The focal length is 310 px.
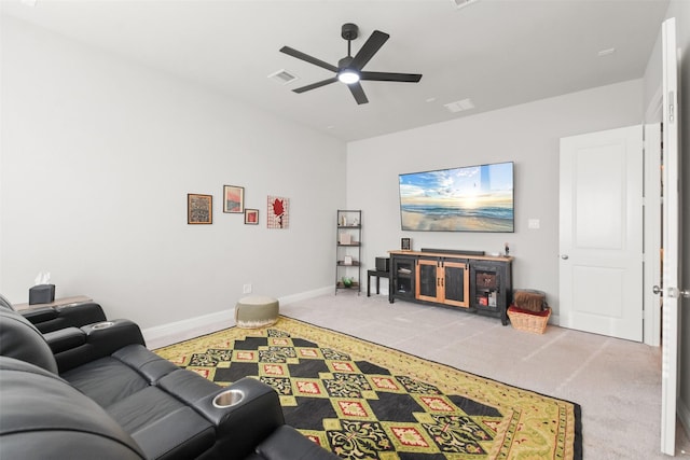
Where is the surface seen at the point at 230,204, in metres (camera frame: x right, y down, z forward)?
(-1.59, -0.36, 4.35)

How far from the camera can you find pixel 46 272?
2.89 m

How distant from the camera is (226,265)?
432 centimetres

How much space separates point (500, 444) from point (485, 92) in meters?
3.87

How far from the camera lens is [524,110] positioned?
444cm

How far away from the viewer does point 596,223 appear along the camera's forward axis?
148 inches

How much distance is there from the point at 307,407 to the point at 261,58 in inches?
131

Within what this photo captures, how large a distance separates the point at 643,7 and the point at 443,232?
10.9ft

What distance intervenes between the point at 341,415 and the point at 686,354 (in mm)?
2319

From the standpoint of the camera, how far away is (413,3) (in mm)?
2516

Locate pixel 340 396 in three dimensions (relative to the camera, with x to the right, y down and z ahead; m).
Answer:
(-0.04, 1.26, 2.36)

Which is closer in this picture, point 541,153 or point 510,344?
point 510,344

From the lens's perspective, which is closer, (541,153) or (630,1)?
(630,1)

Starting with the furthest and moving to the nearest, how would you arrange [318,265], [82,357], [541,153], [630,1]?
[318,265] → [541,153] → [630,1] → [82,357]

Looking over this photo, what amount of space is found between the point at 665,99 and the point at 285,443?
269 centimetres

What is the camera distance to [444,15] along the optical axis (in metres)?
2.64

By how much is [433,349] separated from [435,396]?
94 centimetres

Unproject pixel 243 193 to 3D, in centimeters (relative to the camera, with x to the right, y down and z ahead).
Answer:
(-146, -53, 450)

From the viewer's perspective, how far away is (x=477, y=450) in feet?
5.94

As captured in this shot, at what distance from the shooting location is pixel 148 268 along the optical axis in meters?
3.56

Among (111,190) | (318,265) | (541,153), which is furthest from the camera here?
(318,265)

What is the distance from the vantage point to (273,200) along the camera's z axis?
16.2 feet

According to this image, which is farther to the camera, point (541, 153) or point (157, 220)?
point (541, 153)
